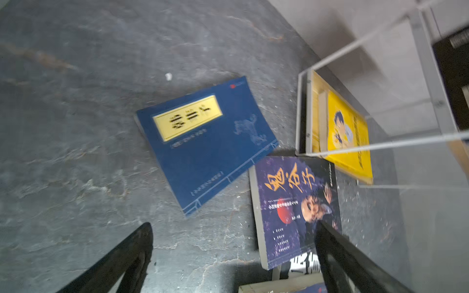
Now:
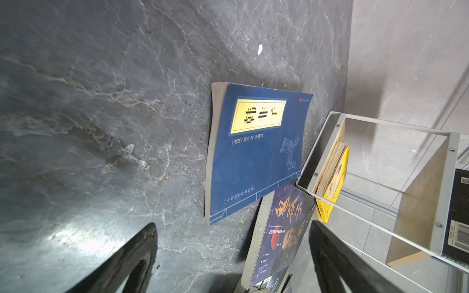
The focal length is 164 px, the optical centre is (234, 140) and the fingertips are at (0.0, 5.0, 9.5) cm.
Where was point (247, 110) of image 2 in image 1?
[170, 119]
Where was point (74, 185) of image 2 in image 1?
[62, 216]
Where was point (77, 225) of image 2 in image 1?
[73, 241]
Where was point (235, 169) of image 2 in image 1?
[188, 165]
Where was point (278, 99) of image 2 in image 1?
[201, 98]
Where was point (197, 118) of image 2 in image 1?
[135, 144]
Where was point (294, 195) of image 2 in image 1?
[289, 164]
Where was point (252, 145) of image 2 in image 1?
[197, 141]
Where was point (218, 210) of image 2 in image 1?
[189, 202]
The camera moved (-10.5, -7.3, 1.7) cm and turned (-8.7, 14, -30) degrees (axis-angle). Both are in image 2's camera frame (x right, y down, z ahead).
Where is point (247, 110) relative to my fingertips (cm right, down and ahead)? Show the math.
Match in image 1: (170, 119)
Lens distortion: small
With the camera's turn undone = (170, 119) rotated by (8.7, -14, 30) degrees = (146, 43)
Shift in x = 146 - 247 = -101 px
Pixels from centre = 146 - 234 = -88 px
Depth = (focal length × move right - pixels from centre × move ahead) / shift = (164 × (-10.5) - (-88) × 1.7) / (-101) = (-1722 - (-149.6)) / (-101) = -1572.4 / (-101) = 15.6 cm
Right of the camera ≈ 1.3 cm
Down from the camera ≈ -2.6 cm
From the fingertips = (right, down, depth) - fingertips = (1.3, -2.6, 15.6) - (0.0, 5.0, 9.5) = (1.3, -7.6, 6.1) cm
Is that point where the fingertips would close? no
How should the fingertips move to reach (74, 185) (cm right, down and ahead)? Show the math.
Match in image 1: (62, 216)
Lens distortion: small
With the camera's turn undone = (62, 216) rotated by (8.7, -14, 30) degrees = (-66, 70)
Shift in x = -66 - 74 = -140 px
Pixels from centre = -66 - 234 = -300 px
Depth = (focal length × move right - pixels from centre × move ahead) / shift = (164 × (-10.5) - (-300) × 1.7) / (-140) = (-1722 - (-510)) / (-140) = -1212 / (-140) = 8.7 cm
Right of the camera = (x - centre x) × depth / focal length = (74 - 234) × 8.7 / 164 = -8.5 cm
Down from the camera = (y - centre y) × depth / focal length = (185 - 140) × 8.7 / 164 = 2.4 cm
From the fingertips = (right, down, depth) - fingertips = (-8.5, 2.4, 8.7) - (0.0, 5.0, 9.5) = (-8.5, -2.6, -0.8) cm
Is that point where the fingertips would close? no
